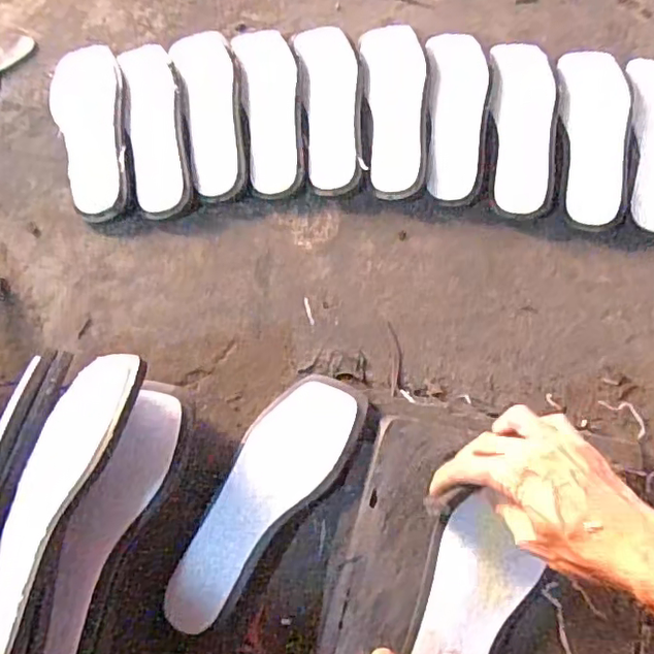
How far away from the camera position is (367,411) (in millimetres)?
580

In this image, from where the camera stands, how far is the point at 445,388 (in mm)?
603

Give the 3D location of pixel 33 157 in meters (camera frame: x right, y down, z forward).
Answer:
(-0.357, -0.207, 0.725)

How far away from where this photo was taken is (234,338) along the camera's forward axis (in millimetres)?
632

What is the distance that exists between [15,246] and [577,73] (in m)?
0.693

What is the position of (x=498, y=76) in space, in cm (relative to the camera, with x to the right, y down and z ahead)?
(20.9, -30.4, 72.4)

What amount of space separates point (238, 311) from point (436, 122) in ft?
1.057

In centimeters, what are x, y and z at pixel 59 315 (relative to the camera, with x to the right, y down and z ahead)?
(-29.2, -1.3, 65.0)

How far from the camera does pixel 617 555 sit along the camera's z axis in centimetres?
36.4

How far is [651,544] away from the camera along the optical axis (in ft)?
1.180

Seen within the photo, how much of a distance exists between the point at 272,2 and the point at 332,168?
31.2 cm

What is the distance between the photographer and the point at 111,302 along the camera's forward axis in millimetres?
655

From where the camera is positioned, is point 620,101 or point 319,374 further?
point 620,101

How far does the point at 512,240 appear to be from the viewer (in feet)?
2.161

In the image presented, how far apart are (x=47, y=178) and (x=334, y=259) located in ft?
1.186

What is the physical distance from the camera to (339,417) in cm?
56.6

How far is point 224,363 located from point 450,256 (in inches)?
10.67

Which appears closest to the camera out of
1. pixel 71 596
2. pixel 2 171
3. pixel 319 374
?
pixel 71 596

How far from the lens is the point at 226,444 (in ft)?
1.954

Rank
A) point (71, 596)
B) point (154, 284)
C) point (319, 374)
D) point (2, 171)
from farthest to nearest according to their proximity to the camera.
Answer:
point (2, 171)
point (154, 284)
point (319, 374)
point (71, 596)

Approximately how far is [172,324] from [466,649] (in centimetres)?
41.3

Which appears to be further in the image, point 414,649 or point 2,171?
point 2,171
